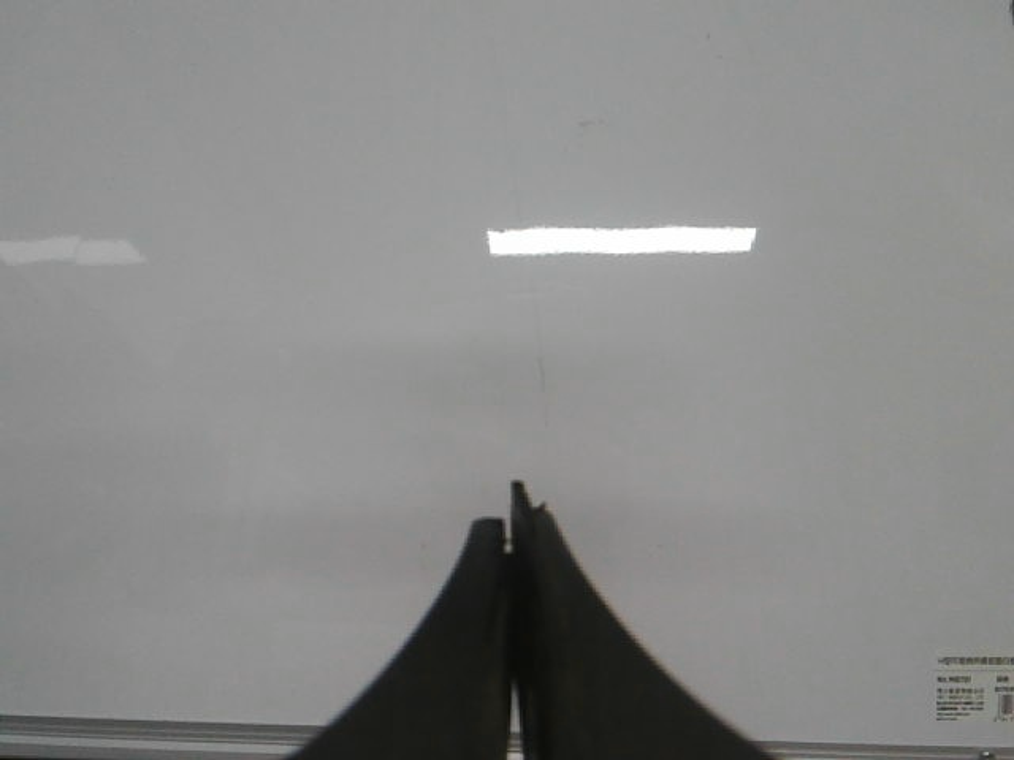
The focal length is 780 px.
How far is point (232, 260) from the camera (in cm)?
31.9
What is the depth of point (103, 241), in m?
0.326
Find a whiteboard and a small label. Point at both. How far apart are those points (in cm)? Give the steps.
Whiteboard: pixel (240, 445), depth ≈ 32.3 cm
Small label: pixel (970, 683), depth ≈ 30.6 cm
Difference across the image ≈ 30.4 cm
Depth difference = 32.3 − 30.6 = 1.7 cm
Total distance = √(difference across the image² + depth difference²) = √(30.4² + 1.7²) = 30.4 cm
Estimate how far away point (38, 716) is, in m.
0.334
